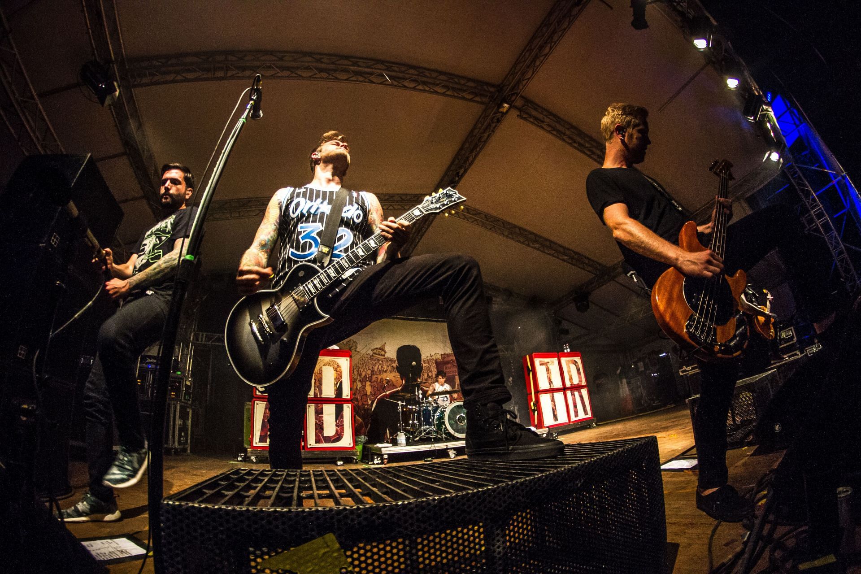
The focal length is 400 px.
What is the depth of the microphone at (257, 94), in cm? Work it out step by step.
Opposite edges: (257, 74), (256, 119)
Real size across the line of sight ≈ 21.8 cm
Size in pixels = √((257 − 256)² + (119 − 74)²) = 45 px
Depth = focal length × real size / size in pixels = 400 × 21.8 / 45 = 193.8 cm
